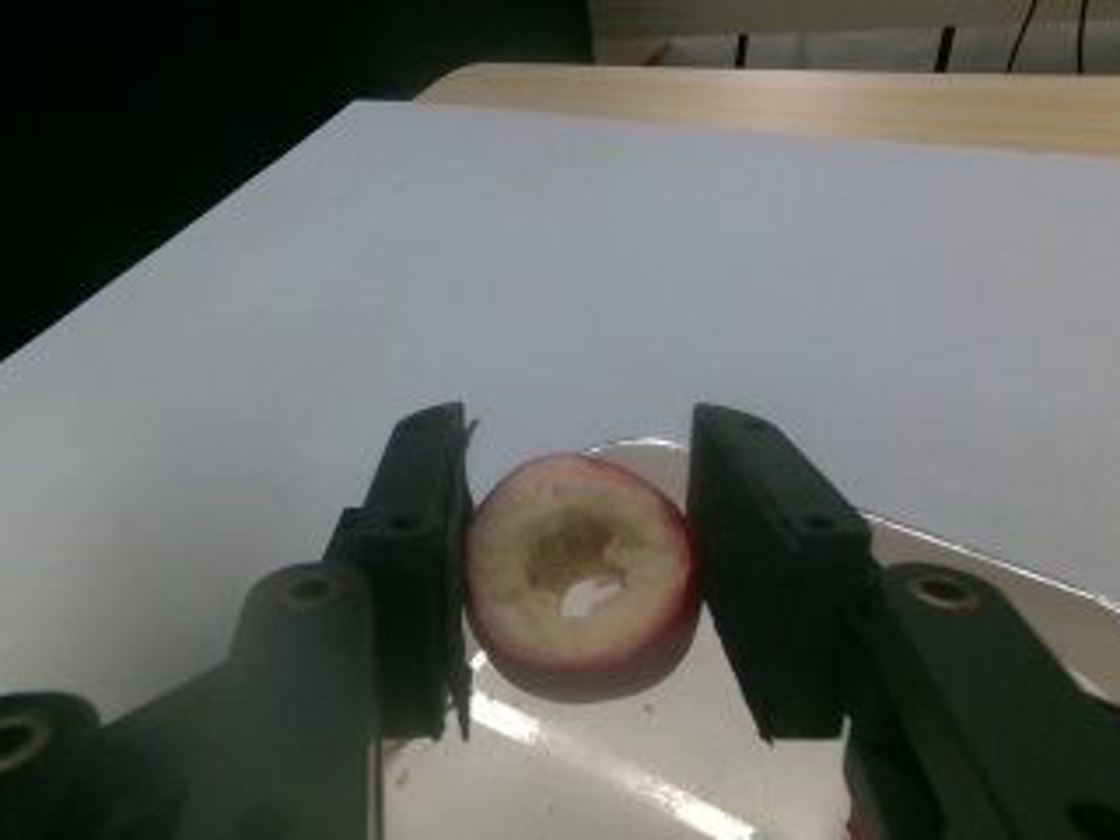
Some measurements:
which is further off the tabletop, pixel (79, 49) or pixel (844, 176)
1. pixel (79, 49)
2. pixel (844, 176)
1
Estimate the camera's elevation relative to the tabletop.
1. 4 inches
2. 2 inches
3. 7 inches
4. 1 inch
3
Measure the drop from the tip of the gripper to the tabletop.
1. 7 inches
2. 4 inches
2
